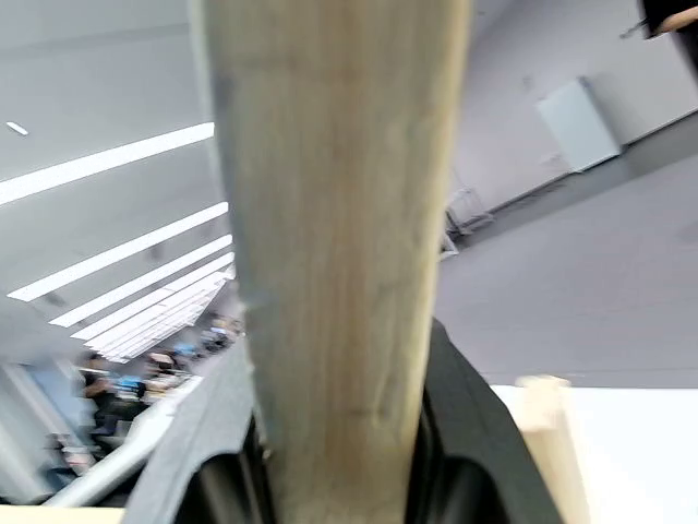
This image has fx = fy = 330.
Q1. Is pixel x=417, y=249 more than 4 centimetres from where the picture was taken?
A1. yes

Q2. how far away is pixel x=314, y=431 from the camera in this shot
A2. Depth: 6.1 centimetres.

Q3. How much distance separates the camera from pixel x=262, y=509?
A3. Its depth is about 6.3 centimetres.

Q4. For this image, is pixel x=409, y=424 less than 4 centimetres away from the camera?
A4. no

